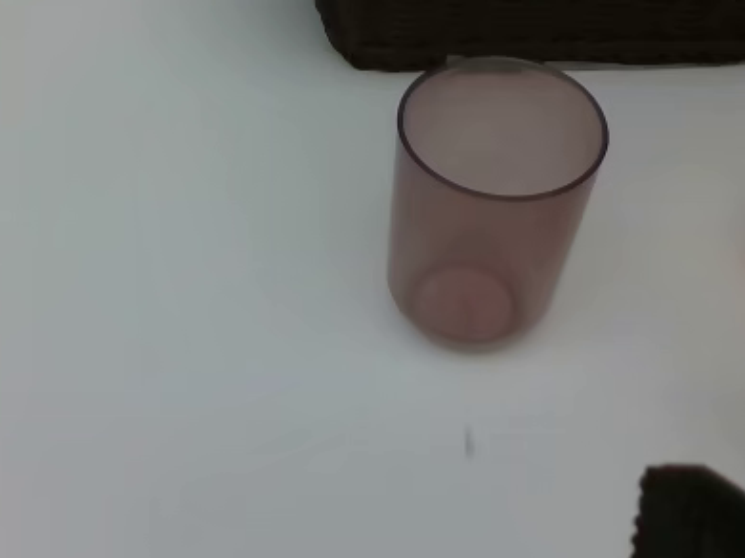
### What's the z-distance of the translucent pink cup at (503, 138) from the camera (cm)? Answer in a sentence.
The translucent pink cup at (503, 138) has a depth from the camera of 40.7 cm.

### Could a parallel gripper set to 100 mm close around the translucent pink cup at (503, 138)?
yes

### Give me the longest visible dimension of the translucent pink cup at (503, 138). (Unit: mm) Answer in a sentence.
The length of the translucent pink cup at (503, 138) is about 103 mm.

